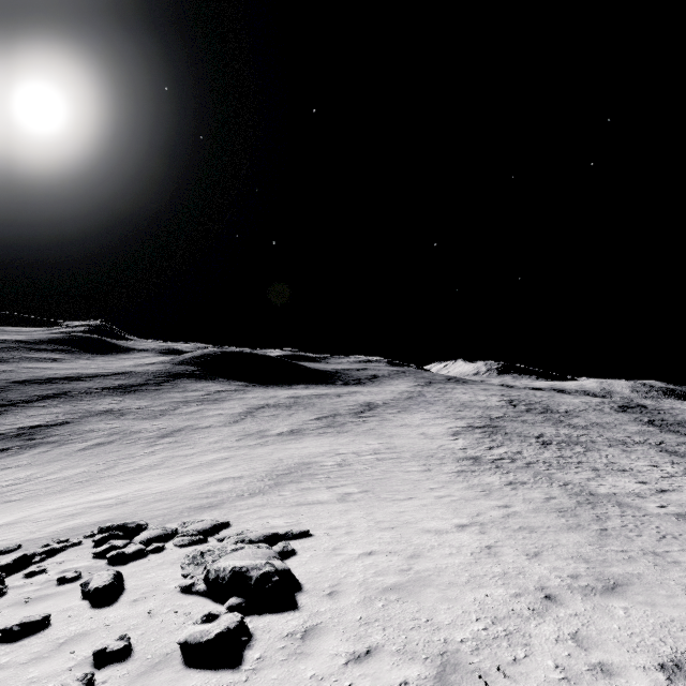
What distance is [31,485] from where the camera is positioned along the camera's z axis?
2828cm

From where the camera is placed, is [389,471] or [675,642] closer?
[675,642]

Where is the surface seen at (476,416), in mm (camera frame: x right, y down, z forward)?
(20426, 11238, 52500)

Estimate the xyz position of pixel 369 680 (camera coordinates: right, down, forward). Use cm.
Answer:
(34, 439, 446)

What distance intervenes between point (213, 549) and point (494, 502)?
11.1 m

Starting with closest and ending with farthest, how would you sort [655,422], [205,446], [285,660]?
[285,660]
[205,446]
[655,422]

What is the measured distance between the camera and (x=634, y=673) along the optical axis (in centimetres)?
450

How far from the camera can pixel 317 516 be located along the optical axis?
13.1 m

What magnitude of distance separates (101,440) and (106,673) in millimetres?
46771

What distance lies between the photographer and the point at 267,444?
34875 mm

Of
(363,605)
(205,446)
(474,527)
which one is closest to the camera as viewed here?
(363,605)

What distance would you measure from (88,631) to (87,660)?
3.52 ft

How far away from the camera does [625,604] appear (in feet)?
20.4

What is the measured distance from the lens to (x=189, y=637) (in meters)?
5.33

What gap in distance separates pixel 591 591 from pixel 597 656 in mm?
2319

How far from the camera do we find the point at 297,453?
29797 millimetres

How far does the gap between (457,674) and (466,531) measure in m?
6.78

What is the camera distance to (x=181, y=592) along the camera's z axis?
752 centimetres

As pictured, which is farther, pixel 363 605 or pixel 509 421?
pixel 509 421

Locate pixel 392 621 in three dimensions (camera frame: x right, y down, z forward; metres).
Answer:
(0.84, 4.71, 5.81)

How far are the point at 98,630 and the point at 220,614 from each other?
2.34 meters

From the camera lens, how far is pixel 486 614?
5953mm

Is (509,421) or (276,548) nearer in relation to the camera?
(276,548)
